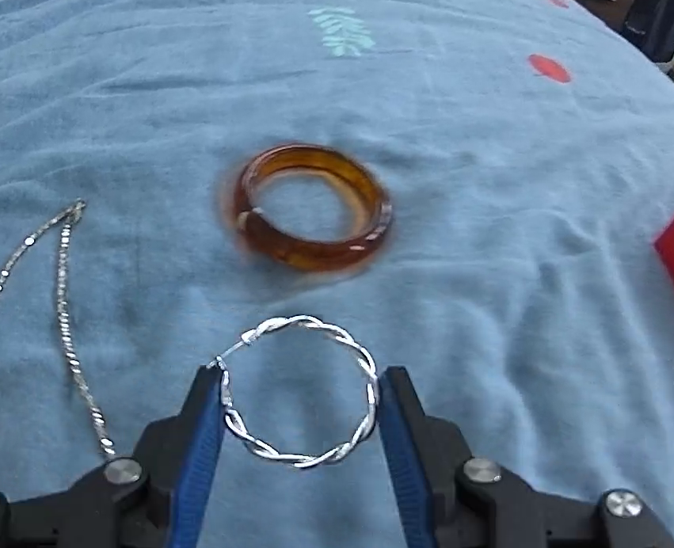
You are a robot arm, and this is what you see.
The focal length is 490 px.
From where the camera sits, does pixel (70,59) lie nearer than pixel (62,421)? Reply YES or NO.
NO.
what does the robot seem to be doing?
it seems to be picking up or placing a twisted silver hoop with its gripper.
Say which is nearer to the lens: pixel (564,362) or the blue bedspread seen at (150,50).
Closer: pixel (564,362)
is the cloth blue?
yes, it's blue
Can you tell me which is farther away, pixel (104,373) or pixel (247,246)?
I think pixel (247,246).
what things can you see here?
a twisted silver hoop, a glossy amber-brown ring or bangle, a silver chain, part of something red, and a blue patterned cloth under them.
